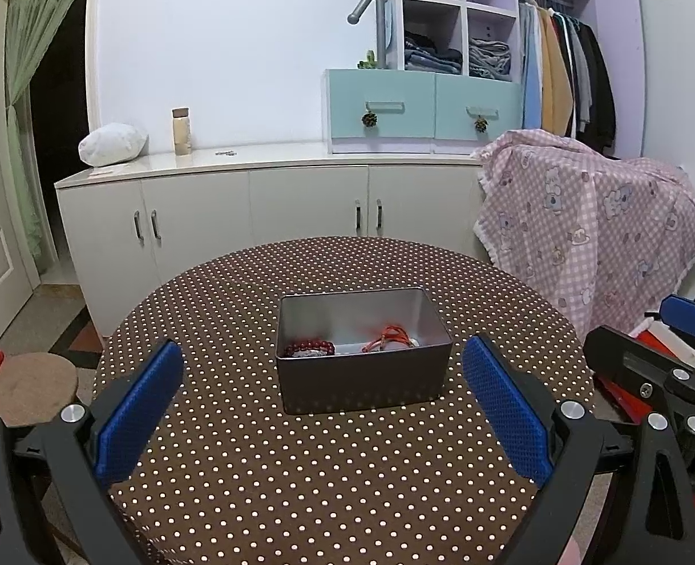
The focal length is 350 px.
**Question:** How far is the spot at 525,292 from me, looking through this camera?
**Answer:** It's 17.8 in away.

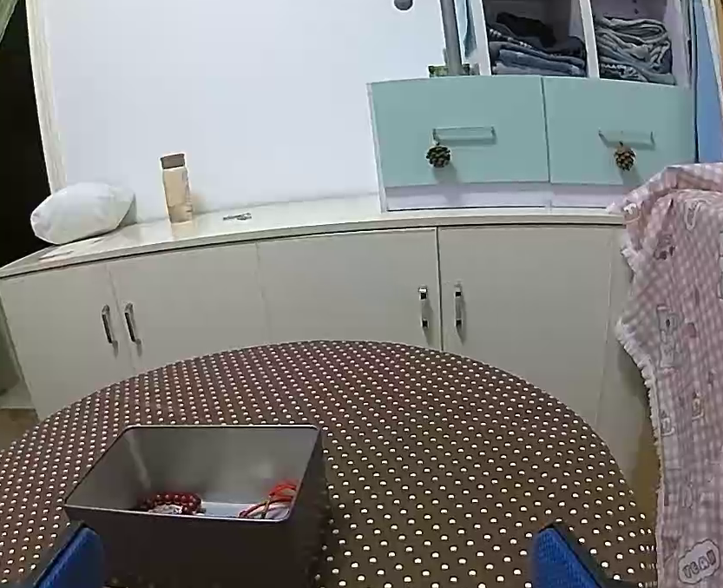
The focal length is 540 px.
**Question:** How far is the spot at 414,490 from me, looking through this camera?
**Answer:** It's 13.9 in away.

